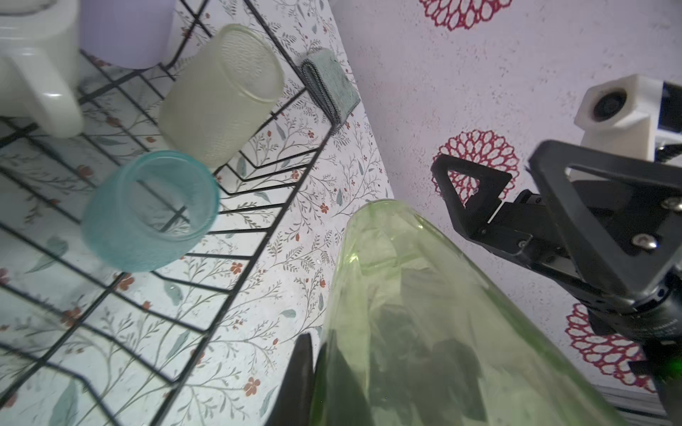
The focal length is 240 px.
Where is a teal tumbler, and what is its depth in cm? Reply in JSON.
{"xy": [138, 227], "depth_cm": 12.7}
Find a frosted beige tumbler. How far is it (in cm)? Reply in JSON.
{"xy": [226, 92], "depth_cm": 17.4}
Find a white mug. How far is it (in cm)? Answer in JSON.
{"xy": [39, 30], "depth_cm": 12.6}
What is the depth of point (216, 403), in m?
0.24
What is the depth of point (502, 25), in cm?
44.9
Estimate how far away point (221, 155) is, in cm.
23.2
